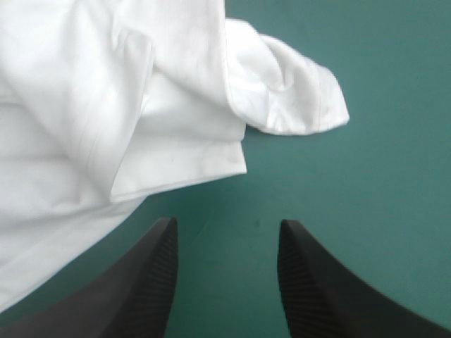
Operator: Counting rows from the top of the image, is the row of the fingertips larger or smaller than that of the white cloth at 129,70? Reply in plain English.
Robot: The row number is larger for the fingertips.
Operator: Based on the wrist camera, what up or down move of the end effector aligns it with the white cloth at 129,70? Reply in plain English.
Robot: A correction of 0.047 m up.
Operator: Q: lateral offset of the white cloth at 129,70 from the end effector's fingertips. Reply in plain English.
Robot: For the white cloth at 129,70: 0.055 m to the left.
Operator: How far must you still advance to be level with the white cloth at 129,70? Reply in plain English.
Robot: The white cloth at 129,70: 0.095 m.
